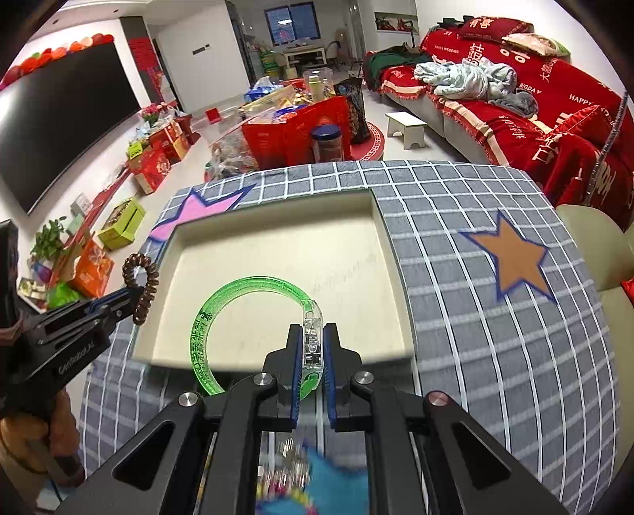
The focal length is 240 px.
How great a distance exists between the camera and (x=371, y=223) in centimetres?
30.2

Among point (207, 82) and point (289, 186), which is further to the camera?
point (207, 82)

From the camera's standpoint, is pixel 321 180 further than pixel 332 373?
Yes

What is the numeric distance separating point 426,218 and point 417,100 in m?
1.61

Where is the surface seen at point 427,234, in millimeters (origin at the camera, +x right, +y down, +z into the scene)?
(147, -46, 278)

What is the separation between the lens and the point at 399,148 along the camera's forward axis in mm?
1436

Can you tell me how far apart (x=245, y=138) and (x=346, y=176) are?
53.3 centimetres

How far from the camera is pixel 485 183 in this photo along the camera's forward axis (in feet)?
1.05

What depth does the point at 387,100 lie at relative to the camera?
218.1 centimetres

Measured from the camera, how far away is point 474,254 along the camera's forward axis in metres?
0.25

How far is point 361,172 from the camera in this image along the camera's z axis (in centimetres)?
37.5

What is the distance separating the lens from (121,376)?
0.23 m

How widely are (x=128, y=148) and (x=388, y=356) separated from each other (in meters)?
2.92

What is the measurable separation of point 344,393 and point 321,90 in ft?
3.75

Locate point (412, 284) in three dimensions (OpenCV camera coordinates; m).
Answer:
(0.108, 0.014, 0.243)

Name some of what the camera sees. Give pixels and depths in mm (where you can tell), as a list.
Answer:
- orange star [515, 258]: 231 mm
- green translucent bangle [222, 305]
- hair tie [143, 283]
- blue star [328, 487]

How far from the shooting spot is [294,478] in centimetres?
14.6

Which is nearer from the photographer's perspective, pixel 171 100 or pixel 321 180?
pixel 321 180
